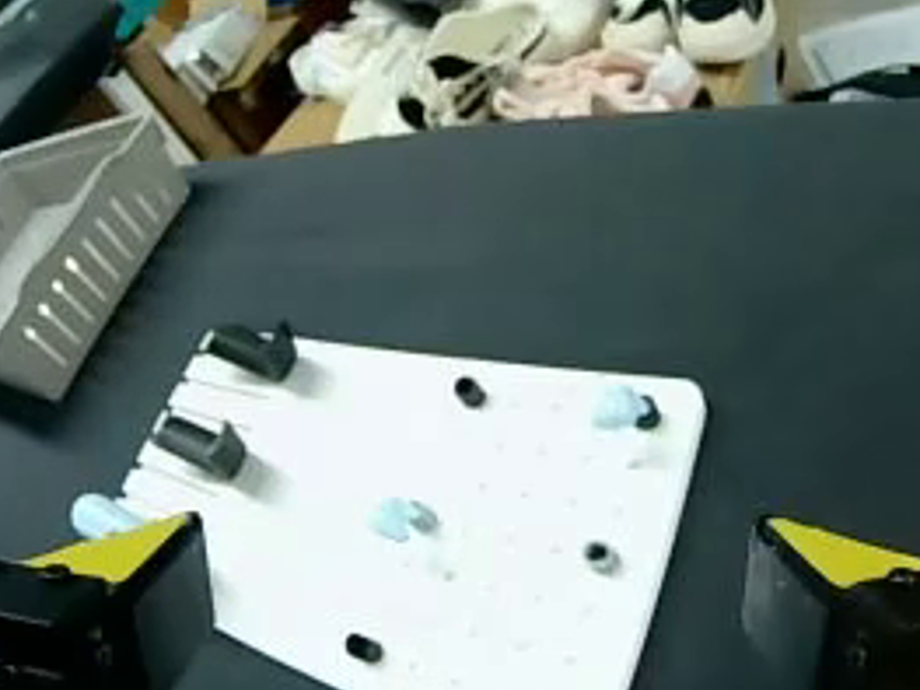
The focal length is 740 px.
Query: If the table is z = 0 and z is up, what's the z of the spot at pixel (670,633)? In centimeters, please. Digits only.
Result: 0.0
